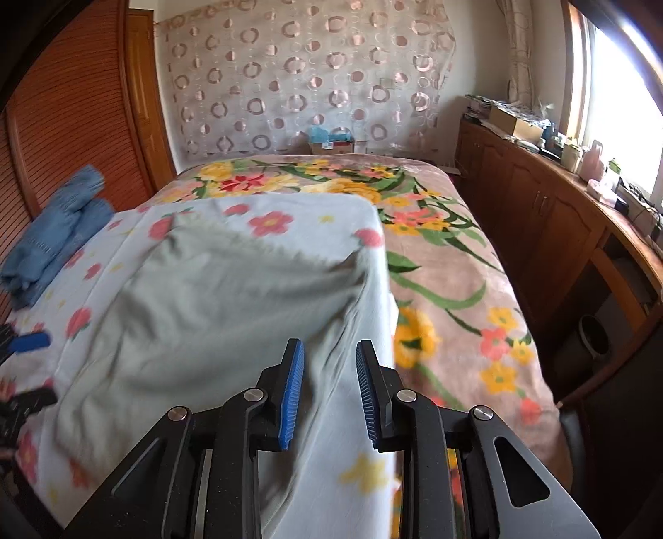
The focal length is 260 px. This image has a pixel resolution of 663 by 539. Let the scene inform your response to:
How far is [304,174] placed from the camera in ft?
3.560

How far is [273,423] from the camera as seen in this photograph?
0.224 ft

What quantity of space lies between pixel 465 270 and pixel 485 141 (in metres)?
1.261

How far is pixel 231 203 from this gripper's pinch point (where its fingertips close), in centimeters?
28.9

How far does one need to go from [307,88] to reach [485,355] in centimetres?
188.6

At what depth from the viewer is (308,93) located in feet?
4.830

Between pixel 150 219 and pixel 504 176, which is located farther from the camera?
pixel 504 176

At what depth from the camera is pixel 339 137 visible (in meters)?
1.610

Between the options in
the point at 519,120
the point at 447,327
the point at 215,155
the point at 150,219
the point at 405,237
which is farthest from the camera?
the point at 215,155

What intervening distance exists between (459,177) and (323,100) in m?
1.135

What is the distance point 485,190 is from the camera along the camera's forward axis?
1350 mm

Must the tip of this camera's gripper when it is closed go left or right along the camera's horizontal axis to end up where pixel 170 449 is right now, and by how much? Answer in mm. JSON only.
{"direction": "left", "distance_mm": 44}

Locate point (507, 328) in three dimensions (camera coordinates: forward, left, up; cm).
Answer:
(45.2, -37.7, -9.5)

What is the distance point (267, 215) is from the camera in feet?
1.003

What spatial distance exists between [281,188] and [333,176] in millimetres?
242

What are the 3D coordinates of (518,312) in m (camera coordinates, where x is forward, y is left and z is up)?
(0.482, -0.435, -0.066)

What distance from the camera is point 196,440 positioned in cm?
6.0

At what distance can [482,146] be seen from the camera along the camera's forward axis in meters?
1.275

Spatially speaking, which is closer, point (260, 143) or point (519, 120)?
point (519, 120)

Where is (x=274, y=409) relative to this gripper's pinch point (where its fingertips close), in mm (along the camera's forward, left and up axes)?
(-58, 18, -2)

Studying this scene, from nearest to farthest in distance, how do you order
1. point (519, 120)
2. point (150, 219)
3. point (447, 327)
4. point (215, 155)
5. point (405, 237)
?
point (150, 219)
point (447, 327)
point (405, 237)
point (519, 120)
point (215, 155)

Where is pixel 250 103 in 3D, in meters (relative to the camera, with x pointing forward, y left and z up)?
(1.513, 0.588, 1.338)

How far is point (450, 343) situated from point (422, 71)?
1835 millimetres

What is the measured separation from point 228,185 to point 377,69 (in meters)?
1.320

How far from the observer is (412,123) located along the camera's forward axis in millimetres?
1561

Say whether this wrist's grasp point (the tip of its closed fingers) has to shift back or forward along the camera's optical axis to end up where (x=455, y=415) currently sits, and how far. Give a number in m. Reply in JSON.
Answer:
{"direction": "back", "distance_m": 0.059}

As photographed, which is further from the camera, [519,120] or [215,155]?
[215,155]
